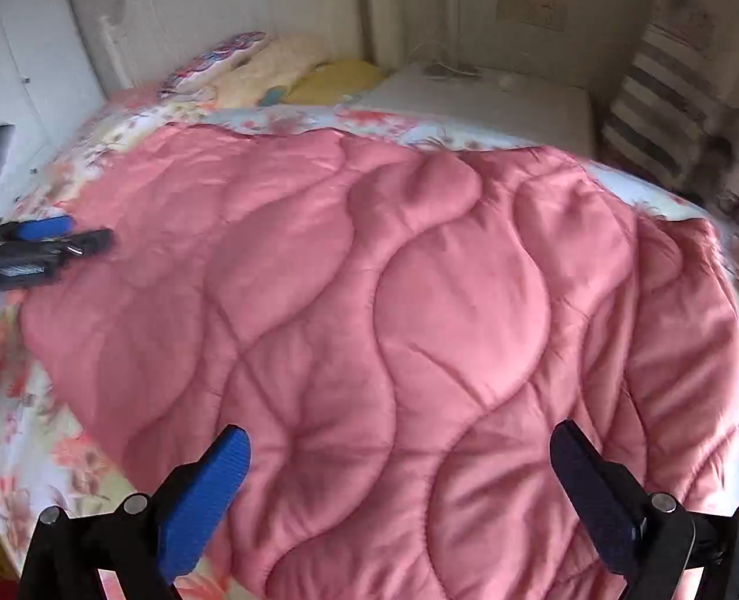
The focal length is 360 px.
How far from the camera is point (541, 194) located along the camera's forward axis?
0.667 feet

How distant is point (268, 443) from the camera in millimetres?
148

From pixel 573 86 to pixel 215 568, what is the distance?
1.051m

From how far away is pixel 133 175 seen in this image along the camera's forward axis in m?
0.299

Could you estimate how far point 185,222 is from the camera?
24.5 cm

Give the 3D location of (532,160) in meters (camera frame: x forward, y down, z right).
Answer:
(0.218, -0.098, 0.109)

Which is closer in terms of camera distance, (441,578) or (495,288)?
(441,578)

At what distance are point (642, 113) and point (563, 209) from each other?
52.8 centimetres

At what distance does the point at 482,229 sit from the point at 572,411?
0.369 ft

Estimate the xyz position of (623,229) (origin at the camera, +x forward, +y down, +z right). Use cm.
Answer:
(18.8, -4.9, 16.0)

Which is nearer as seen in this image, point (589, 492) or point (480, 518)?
point (589, 492)

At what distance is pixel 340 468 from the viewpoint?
0.460 feet

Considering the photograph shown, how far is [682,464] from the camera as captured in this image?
0.114 metres

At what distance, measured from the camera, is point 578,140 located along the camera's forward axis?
54.5cm

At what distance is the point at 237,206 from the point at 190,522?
0.739ft

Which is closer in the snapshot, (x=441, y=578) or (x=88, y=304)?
(x=441, y=578)

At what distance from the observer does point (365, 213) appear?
22.5 centimetres

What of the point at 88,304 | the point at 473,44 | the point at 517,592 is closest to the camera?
the point at 517,592

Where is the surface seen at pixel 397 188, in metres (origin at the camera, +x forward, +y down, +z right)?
(0.236, -0.075, 0.018)

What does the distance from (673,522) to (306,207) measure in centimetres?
24.4

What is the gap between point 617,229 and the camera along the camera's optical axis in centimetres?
18.8

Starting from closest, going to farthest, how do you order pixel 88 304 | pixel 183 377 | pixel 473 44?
pixel 183 377
pixel 88 304
pixel 473 44

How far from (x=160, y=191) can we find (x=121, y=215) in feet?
0.144
